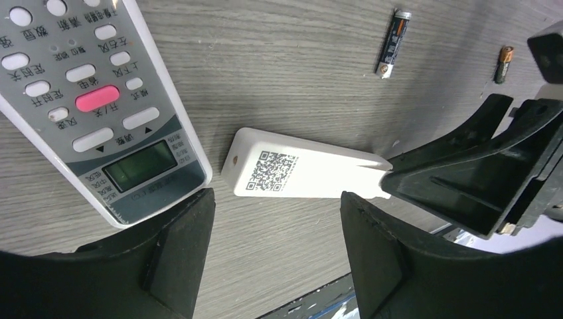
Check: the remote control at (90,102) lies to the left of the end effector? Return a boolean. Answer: True
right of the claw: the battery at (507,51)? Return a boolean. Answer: True
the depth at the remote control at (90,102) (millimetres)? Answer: 102 mm
